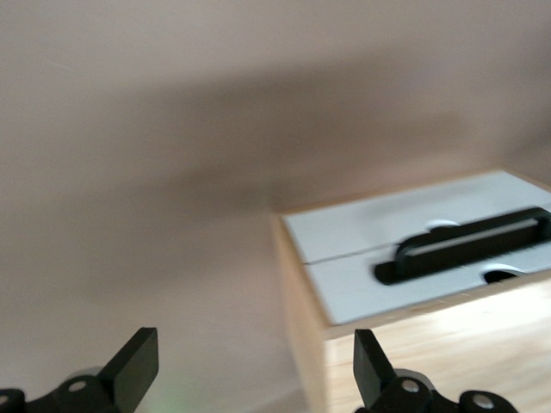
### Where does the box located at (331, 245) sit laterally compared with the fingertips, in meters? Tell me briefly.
0.069 m to the right, approximately.

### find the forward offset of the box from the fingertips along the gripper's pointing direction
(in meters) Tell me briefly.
About 0.207 m, forward only.

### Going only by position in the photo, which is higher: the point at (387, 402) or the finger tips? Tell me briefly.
The finger tips are higher in the photo.

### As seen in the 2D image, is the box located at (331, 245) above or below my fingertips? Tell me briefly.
In the 2D image, the box located at (331, 245) is above the fingertips.

